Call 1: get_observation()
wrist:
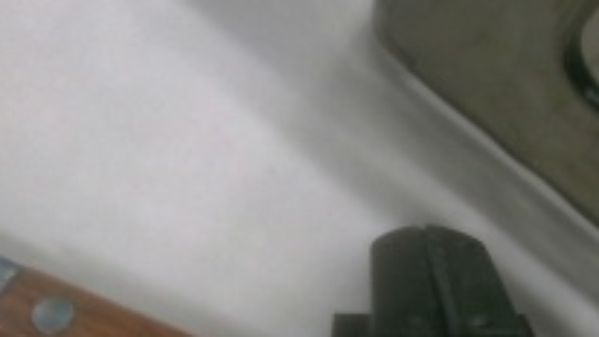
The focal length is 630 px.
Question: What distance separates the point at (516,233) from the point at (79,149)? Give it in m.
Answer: 0.082 metres.

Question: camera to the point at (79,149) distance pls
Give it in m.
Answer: 0.121 metres.

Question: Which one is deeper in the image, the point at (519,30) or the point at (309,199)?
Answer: The point at (309,199).

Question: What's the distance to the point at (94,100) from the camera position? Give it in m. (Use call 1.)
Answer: 0.124 metres.

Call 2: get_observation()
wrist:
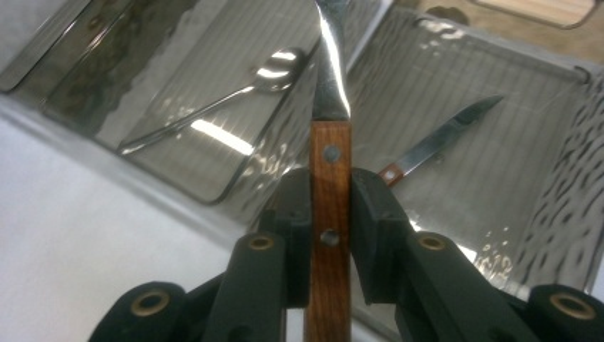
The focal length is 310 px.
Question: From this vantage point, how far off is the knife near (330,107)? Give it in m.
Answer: 0.086 metres.

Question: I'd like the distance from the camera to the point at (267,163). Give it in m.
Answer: 0.259 metres.

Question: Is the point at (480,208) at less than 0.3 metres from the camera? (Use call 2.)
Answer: Yes.

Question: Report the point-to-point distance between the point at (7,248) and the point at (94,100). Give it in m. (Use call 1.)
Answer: 0.031 metres.

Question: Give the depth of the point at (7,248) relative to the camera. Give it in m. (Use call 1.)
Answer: 0.115 metres.

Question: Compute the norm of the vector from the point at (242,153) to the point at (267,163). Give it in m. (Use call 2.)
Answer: 0.024 metres.

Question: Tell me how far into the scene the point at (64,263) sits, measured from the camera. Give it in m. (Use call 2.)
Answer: 0.251 metres.

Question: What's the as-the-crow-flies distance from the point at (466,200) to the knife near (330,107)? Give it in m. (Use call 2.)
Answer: 0.189 metres.

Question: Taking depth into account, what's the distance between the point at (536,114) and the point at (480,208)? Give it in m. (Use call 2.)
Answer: 0.094 metres.

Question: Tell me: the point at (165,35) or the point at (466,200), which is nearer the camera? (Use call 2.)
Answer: The point at (466,200).

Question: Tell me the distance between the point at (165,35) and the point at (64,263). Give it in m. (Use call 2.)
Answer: 0.231 metres.

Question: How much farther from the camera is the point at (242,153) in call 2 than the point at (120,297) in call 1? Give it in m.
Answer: 0.153 metres.

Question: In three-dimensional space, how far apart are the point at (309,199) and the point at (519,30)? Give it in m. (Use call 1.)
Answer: 0.047 metres.

